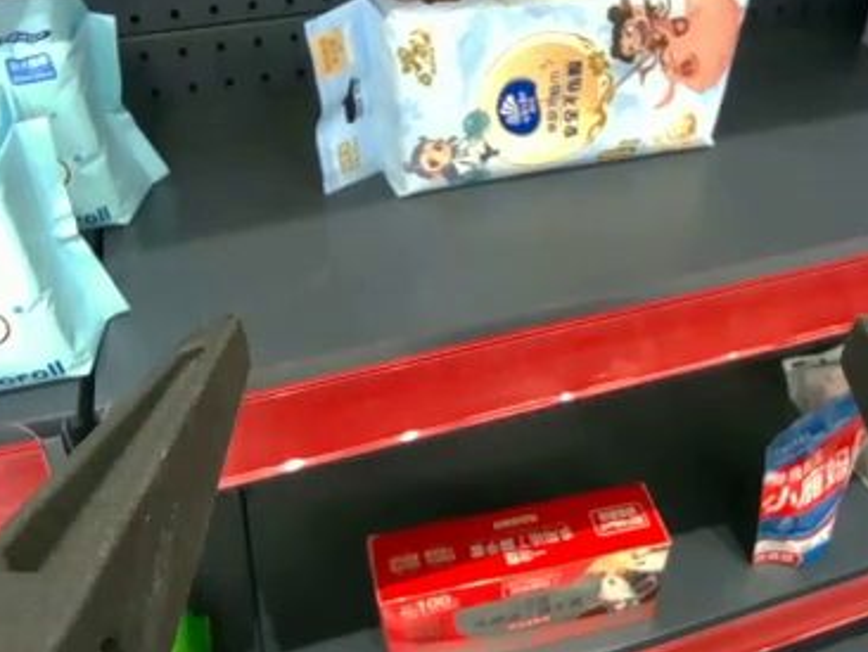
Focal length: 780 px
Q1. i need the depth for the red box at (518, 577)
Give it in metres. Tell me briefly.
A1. The z-distance from the camera to the red box at (518, 577) is 0.614 metres.

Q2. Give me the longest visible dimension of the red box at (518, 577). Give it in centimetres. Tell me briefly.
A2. From one end to the other, the red box at (518, 577) is roughly 23.4 centimetres.

